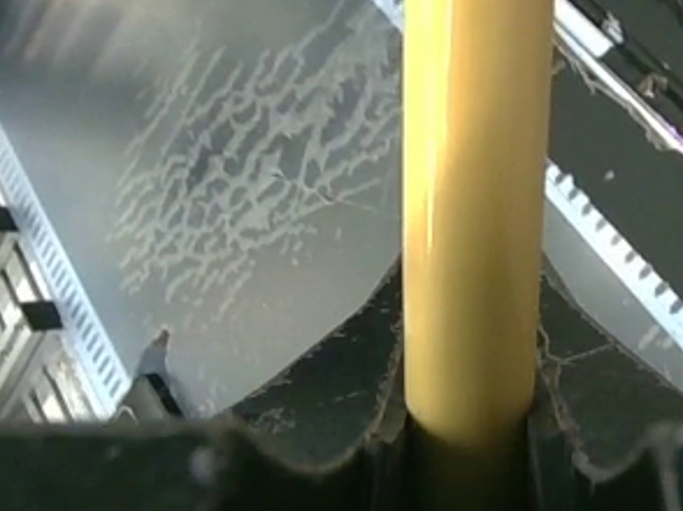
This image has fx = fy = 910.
Prompt: Measured from the camera, is the spot at pixel (259,124) farther than the spot at pixel (526,61)? (yes/no)
Response: yes

Prompt: what depth is the spot at pixel (419,45) at
Response: 7.1 centimeters

Prompt: What's the camera depth reading for the spot at pixel (658,10)?
Response: 40.7 centimeters

Prompt: Please tell me the depth of the spot at pixel (407,465) as seen from the camera.
Response: 8.3 centimeters

Prompt: Check: the spot at pixel (602,186) nearer than 30 centimeters to camera? (yes/no)
Response: no

Prompt: Estimate depth: the spot at pixel (667,152).
Response: 40.5 centimeters

